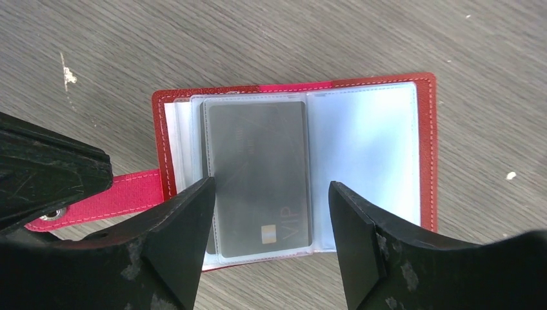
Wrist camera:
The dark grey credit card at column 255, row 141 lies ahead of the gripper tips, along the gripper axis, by 2.3 centimetres.
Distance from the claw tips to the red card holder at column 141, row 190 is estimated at 7.3 centimetres.
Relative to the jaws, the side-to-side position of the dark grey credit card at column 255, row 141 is 0.8 centimetres to the left.
